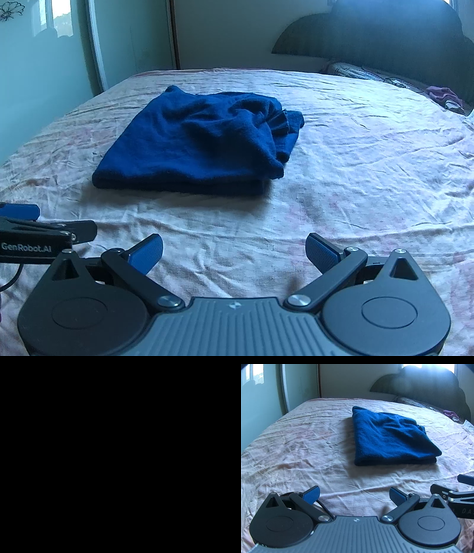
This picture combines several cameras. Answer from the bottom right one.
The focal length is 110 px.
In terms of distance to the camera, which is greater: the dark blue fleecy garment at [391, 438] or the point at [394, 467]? the dark blue fleecy garment at [391, 438]
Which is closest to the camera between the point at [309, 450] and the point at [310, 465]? the point at [310, 465]
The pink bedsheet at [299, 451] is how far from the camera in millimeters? about 223 mm
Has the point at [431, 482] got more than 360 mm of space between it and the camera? no
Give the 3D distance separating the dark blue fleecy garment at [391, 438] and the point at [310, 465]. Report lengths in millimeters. about 189 mm
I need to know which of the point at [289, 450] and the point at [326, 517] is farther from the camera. the point at [289, 450]
